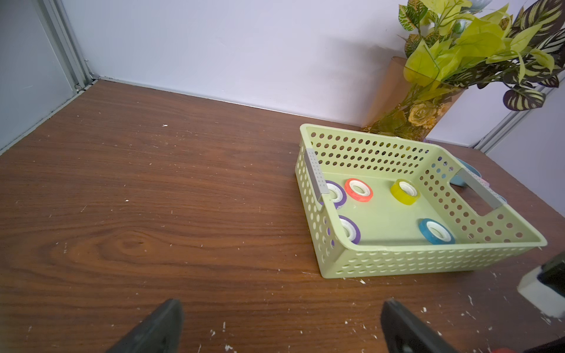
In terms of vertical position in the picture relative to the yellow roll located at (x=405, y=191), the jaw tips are further down.
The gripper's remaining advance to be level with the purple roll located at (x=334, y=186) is 25cm.
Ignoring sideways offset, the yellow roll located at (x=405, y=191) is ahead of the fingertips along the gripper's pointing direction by 27cm.
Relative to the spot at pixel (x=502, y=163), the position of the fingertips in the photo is lower.
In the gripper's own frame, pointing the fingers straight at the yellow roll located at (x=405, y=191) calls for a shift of 23cm right and 9cm down.
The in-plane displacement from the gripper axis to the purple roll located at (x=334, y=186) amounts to 9cm right and 7cm down.
